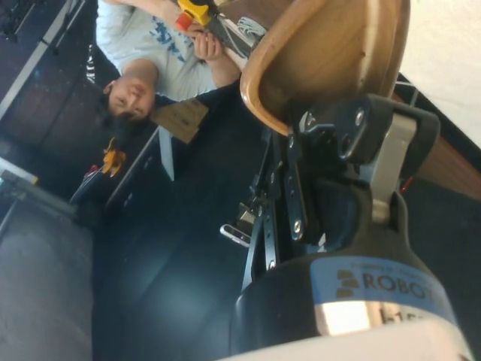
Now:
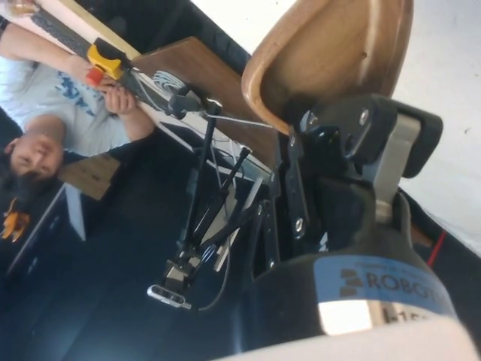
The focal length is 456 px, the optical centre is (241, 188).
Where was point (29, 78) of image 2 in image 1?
[126, 23]
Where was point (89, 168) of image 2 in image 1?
[180, 113]
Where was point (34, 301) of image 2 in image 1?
[127, 232]
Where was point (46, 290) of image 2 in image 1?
[138, 223]
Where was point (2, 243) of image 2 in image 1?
[102, 177]
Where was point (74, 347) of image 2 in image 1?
[159, 275]
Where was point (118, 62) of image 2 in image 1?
[205, 7]
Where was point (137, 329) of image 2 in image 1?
[215, 266]
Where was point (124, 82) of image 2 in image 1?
[212, 28]
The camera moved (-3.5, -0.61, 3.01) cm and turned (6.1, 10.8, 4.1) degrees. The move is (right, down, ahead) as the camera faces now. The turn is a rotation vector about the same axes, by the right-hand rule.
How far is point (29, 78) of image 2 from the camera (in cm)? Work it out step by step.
Match in image 1: (126, 23)
Lens distortion: small
Corrected for the turn = (126, 23) rotated by (-6.1, -10.8, -4.1) degrees = (24, 79)
Shift in x = 24 − 29 = -5 px, too small to triangulate
Estimated depth ≈ 161.8 cm
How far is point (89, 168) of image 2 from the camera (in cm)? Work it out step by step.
Match in image 1: (180, 113)
Lens distortion: small
Corrected for the turn = (180, 113) rotated by (-6.1, -10.8, -4.1) degrees = (87, 168)
Shift in x = 87 − 89 = -2 px, too small to triangulate
Estimated depth ≈ 319.1 cm
